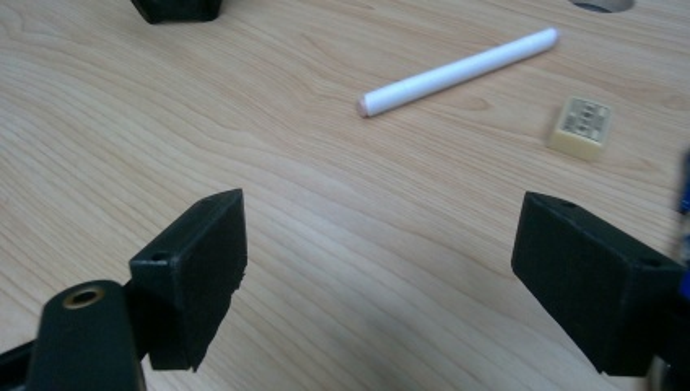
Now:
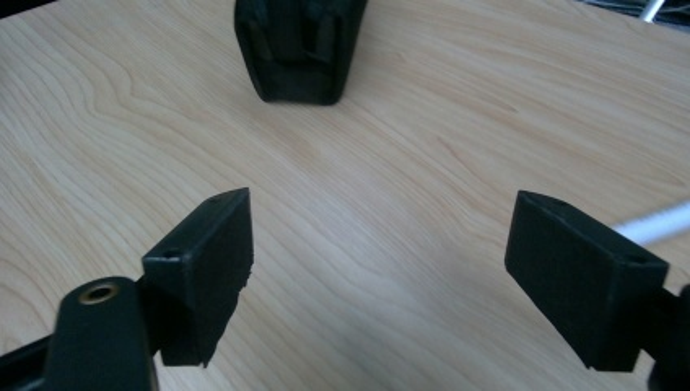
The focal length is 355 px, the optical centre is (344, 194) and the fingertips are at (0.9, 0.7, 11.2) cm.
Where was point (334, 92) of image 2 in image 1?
[209, 5]
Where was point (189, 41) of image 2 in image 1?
out of view
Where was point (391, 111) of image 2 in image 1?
[263, 19]
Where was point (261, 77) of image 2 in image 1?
[143, 3]
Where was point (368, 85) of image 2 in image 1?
[243, 2]
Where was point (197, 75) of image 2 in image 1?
[87, 9]
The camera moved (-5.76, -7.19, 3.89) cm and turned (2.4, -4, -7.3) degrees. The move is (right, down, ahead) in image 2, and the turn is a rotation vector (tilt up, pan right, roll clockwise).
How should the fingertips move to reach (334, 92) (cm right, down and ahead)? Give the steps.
Match in image 1: (209, 5)
Lens distortion: small
With the camera's turn undone = (209, 5) rotated by (-2.4, 4, 7.3) degrees = (262, 14)
Shift in y = 14 - 92 = -78 px
Pixels from centre = 14 - 194 = -180 px
Depth = (focal length × move down - pixels from centre × move ahead) / shift = (355 × (-7.19) - (-180) × 3.89) / (-78) = (-2552.45 - (-700.2)) / (-78) = -1852.25 / (-78) = 23.7 cm
Right of the camera = (x - centre x) × depth / focal length = (334 - 344) × 23.7 / 355 = -0.7 cm
Down from the camera = (y - centre y) × depth / focal length = (92 - 194) × 23.7 / 355 = -6.8 cm
Offset = (right, down, depth) - fingertips = (-0.7, -6.8, 23.7) - (0.9, 0.7, 11.2) = (-1.6, -7.5, 12.5) cm
Would the fingertips close on that exact spot? no
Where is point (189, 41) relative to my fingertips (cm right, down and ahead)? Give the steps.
Match in image 1: out of view, so can't triangulate
Depth by eye ≈ 29.8 cm
Right of the camera ≈ -13.1 cm
Down from the camera ≈ -13.0 cm
Offset = (right, down, depth) - fingertips = (-13.1, -13.0, 29.8) - (0.9, 0.7, 11.2) = (-14.0, -13.7, 18.6) cm
Would the fingertips close on that exact spot? no
